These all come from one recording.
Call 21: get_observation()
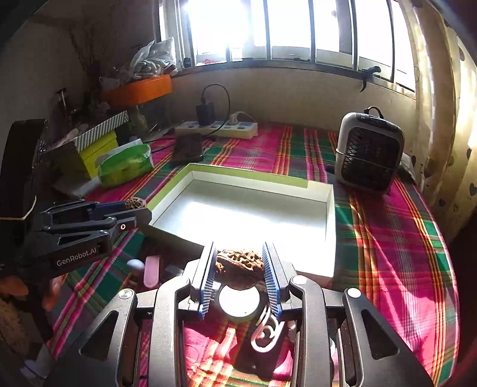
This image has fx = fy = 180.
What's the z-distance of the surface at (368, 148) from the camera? About 9.0 inches
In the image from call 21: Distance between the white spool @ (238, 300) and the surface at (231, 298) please About 0.3 inches
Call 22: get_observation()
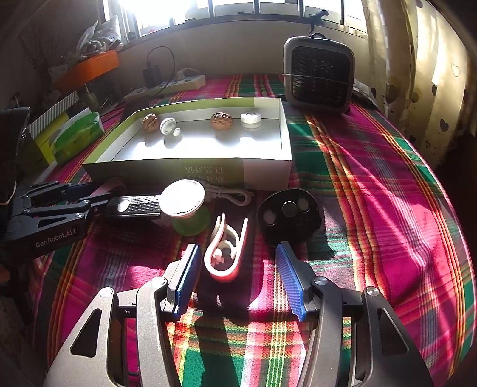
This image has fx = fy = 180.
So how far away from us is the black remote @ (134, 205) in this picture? About 5.4 inches
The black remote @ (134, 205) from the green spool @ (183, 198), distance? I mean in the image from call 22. About 2.0 inches
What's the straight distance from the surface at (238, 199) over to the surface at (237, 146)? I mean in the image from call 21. About 7.7 inches
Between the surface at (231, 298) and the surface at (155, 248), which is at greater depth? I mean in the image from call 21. The surface at (155, 248)
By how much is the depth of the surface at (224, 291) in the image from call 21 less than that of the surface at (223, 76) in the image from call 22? 13.4 inches
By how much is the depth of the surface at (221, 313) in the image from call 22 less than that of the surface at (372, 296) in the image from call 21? 1.7 inches
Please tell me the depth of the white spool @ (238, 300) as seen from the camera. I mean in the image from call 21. About 5.5 inches
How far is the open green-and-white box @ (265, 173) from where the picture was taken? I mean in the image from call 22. About 5.7 inches
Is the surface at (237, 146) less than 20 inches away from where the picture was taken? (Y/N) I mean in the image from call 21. Y
